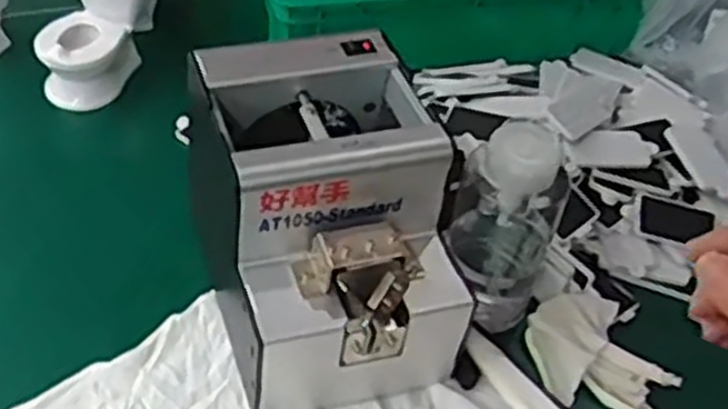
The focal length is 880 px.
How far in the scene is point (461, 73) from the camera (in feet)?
2.39

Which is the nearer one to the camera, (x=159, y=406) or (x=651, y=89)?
(x=159, y=406)

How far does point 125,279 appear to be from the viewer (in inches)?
23.18

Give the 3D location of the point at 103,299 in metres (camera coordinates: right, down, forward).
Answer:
(-0.175, 0.064, 0.579)

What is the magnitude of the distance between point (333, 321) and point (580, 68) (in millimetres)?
388

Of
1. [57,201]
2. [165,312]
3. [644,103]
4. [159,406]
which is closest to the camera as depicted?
[159,406]

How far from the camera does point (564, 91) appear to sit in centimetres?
68.2

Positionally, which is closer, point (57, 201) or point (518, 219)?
point (518, 219)

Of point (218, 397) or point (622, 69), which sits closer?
point (218, 397)

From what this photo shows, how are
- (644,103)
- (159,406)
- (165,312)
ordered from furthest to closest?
(644,103) → (165,312) → (159,406)

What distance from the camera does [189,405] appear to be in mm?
512

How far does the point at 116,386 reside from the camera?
513 millimetres

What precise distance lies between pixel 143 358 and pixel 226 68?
0.18 meters

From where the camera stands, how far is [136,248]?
23.85 inches

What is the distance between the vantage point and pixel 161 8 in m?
0.79

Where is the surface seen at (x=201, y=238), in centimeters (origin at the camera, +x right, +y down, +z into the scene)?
(-10.9, 2.3, 58.5)

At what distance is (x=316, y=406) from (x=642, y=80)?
0.41 metres

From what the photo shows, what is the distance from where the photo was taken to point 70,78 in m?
0.68

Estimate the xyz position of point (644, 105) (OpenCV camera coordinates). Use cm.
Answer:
(21.8, -7.9, 71.6)

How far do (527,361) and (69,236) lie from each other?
0.33 meters

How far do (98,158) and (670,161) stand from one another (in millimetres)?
428

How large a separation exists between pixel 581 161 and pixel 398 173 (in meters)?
0.20

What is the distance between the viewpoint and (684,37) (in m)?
0.79
